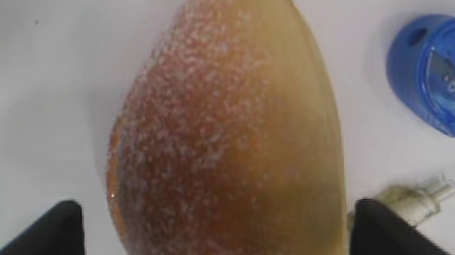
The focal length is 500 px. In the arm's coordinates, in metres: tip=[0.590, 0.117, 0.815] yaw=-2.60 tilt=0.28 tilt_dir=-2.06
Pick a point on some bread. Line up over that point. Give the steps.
Bread: pixel (230, 171)
Spot straight below the gripper: (218, 235)
Error right in the picture ~ -0.001 m
Error up in the picture ~ 0.020 m
Picture right, in the arm's axes = (cos(yaw), sin(yaw)) = (cos(-2.60), sin(-2.60)) = (-0.857, -0.516)
Picture up, in the arm's axes = (-sin(yaw), cos(yaw)) = (0.516, -0.857)
Move = error right * picture right + error up * picture up = -0.001 * (-0.857, -0.516) + 0.020 * (0.516, -0.857) = (0.011, -0.017) m
Target = tip + move = (0.590, 0.117) + (0.011, -0.017) = (0.601, 0.100) m
Length of the move = sqrt(0.011**2 + (-0.017)**2) = 0.02025 m
Lined up before moving (within 0.02 m)? 0.02025 >= 0.02, so no
